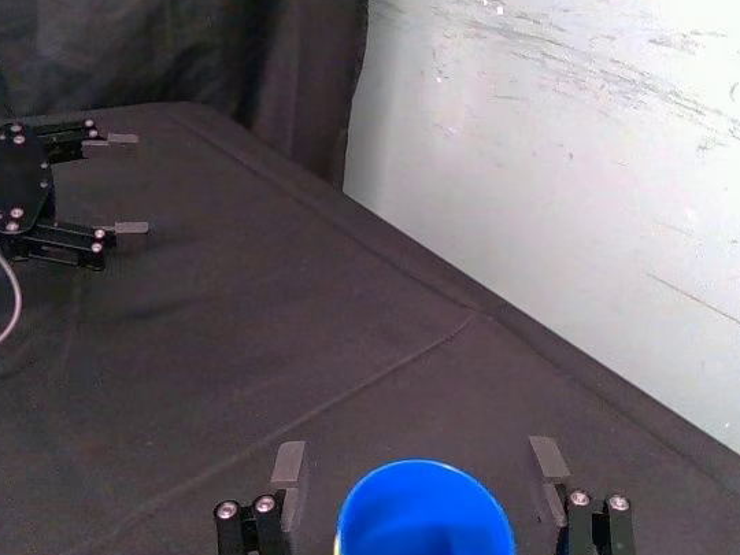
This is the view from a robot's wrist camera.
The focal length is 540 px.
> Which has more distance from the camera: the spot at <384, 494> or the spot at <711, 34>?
Of the spot at <711, 34> and the spot at <384, 494>, the one farther from the camera is the spot at <711, 34>.
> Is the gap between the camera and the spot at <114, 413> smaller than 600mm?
Yes.
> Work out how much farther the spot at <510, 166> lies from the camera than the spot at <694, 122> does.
How much farther the spot at <510, 166> is than the spot at <694, 122> from the camera: 196mm.
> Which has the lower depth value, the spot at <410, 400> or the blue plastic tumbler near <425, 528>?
Of the spot at <410, 400> and the blue plastic tumbler near <425, 528>, the one in front from the camera's view is the blue plastic tumbler near <425, 528>.
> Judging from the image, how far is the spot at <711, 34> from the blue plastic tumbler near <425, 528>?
The 3D distance between the spot at <711, 34> and the blue plastic tumbler near <425, 528> comes to 543mm.
